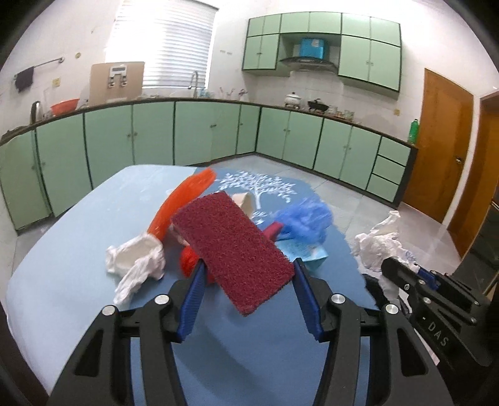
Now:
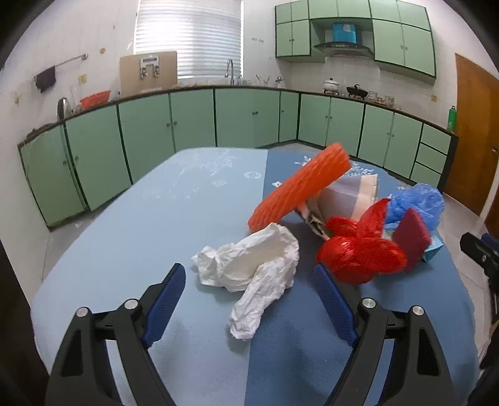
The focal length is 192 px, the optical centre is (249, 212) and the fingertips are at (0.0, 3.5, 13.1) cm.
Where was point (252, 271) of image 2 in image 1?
[132, 263]
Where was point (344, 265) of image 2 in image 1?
[190, 264]
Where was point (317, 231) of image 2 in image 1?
[179, 239]
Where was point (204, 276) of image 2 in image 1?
[109, 266]
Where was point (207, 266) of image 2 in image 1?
[110, 260]
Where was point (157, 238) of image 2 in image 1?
[90, 239]
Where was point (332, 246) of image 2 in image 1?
[185, 250]
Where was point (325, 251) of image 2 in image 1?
[182, 254]
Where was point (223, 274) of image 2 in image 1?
[115, 264]
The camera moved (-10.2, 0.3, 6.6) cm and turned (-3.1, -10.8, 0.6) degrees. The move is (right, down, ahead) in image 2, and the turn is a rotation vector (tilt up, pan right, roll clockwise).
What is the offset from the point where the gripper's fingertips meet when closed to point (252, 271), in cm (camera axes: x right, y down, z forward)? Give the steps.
Same point in image 1: (132, 263)
Lens distortion: too large to triangulate
Depth ≈ 14.7 cm
Right of the camera ≈ 0.2 cm
Down from the camera ≈ 4.7 cm
Offset = (right, down, depth) − fingertips = (0.2, 4.7, 14.7) − (0.0, 3.5, 13.1) = (0.2, 1.2, 1.6) cm
Would the fingertips close on that exact spot? maybe
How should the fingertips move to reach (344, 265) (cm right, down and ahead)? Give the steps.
Same point in image 1: (190, 264)
Lens distortion: too large to triangulate
Depth ≈ 13.6 cm
Right of the camera ≈ 7.6 cm
Down from the camera ≈ 4.2 cm
Offset = (right, down, depth) − fingertips = (7.6, 4.2, 13.6) − (0.0, 3.5, 13.1) = (7.6, 0.7, 0.5) cm
Would the fingertips close on that exact spot? no
